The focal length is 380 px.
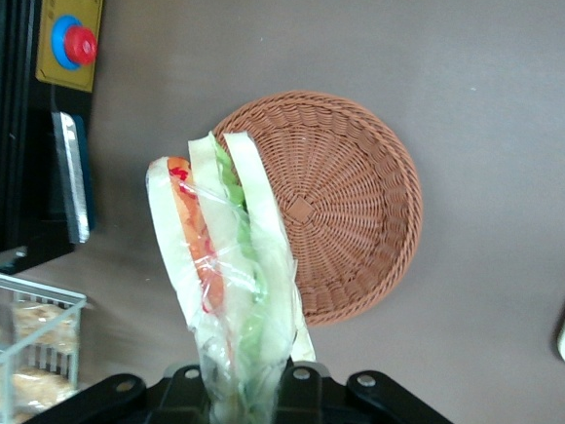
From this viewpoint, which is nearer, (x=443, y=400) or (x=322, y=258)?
(x=322, y=258)

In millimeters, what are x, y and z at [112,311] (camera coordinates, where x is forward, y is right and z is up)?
(588, -268, -157)

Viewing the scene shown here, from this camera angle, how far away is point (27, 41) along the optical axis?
396 mm

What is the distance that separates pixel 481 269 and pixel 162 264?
44.6 centimetres

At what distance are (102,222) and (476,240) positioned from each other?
0.524 metres

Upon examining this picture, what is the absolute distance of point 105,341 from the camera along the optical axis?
0.602 metres

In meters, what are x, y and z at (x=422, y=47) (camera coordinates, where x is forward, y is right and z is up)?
(0.452, 0.166, 0.195)

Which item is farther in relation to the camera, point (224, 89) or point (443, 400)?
point (443, 400)

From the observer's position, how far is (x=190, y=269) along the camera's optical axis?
129mm

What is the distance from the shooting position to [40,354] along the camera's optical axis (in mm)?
601

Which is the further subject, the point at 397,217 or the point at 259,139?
the point at 259,139

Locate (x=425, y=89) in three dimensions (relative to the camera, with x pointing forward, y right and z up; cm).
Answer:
(46.0, 17.3, 14.9)

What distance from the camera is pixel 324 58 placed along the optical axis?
0.469 metres

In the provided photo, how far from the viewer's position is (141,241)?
21.89 inches

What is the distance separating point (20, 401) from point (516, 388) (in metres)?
0.747

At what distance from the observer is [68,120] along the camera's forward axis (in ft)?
1.391

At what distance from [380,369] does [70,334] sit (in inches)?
18.79

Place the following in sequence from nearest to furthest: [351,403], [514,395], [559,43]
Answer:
[351,403], [559,43], [514,395]

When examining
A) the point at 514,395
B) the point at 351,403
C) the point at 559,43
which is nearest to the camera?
the point at 351,403

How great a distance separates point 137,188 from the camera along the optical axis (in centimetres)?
54.0

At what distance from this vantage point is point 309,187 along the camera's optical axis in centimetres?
49.1

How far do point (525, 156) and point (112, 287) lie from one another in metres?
0.600

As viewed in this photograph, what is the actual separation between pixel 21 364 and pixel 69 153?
413 mm
